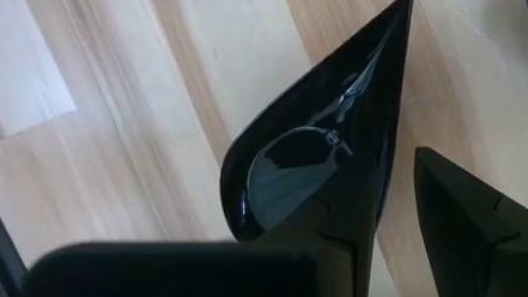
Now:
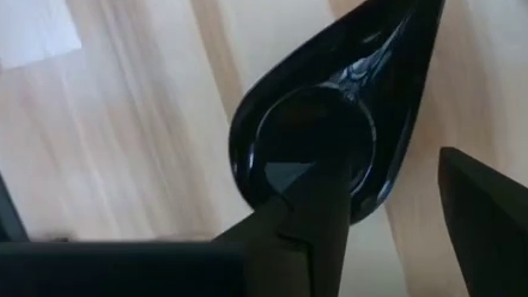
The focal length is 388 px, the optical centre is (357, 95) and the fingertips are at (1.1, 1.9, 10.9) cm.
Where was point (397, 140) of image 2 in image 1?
[378, 170]
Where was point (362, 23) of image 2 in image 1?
[336, 68]
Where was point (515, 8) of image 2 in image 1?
[482, 41]
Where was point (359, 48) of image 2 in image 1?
[336, 91]
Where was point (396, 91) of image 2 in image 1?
[373, 126]
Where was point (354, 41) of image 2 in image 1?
[331, 85]
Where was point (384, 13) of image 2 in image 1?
[355, 59]
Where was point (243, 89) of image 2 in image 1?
[231, 138]
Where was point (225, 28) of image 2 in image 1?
[209, 82]
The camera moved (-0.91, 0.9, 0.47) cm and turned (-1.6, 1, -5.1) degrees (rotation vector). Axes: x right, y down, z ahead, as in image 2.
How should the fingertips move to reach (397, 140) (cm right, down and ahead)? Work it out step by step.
In image 1: (378, 170)
Lens distortion: small
Corrected for the turn = (378, 170) rotated by (1.6, -1, 5.1) degrees = (365, 160)
Disparity in x = 365 - 397 = -32 px
Pixels from centre = 365 - 357 = 8 px
Depth = (focal length * move right - pixels from centre * move ahead) / disparity = (388 * (-0.91) - 8 * 0.47) / (-32) = (-353.08 - 3.76) / (-32) = -356.84 / (-32) = 11.2 cm
Right of the camera = (x - centre x) * depth / focal length = (397 - 357) * 11.2 / 388 = 1.2 cm
Down from the camera = (y - centre y) * depth / focal length = (140 - 95) * 11.2 / 388 = 1.3 cm
From the fingertips = (right, down, depth) - fingertips = (1.2, 1.3, 11.2) - (1.1, 1.9, 10.9) = (0.1, -0.6, 0.3) cm
If I closed now, would that point be between the fingertips? yes
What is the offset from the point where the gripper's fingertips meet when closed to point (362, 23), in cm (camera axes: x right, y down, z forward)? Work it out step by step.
In image 1: (336, 68)
Lens distortion: small
Corrected for the turn = (336, 68) rotated by (1.6, -1, 5.1) degrees = (332, 55)
Disparity in y = 55 - 23 = 32 px
Pixels from centre = 55 - 95 = -40 px
Depth = (focal length * move down - pixels from centre * move ahead) / disparity = (388 * 0.9 - (-40) * 0.47) / 32 = (349.2 - (-18.8)) / 32 = 368 / 32 = 11.5 cm
Right of the camera = (x - centre x) * depth / focal length = (362 - 357) * 11.5 / 388 = 0.1 cm
Down from the camera = (y - centre y) * depth / focal length = (23 - 95) * 11.5 / 388 = -2.1 cm
From the fingertips = (right, down, depth) - fingertips = (0.1, -2.1, 11.5) - (1.1, 1.9, 10.9) = (-1.0, -4.0, 0.6) cm
If I closed now, would that point be between the fingertips? no
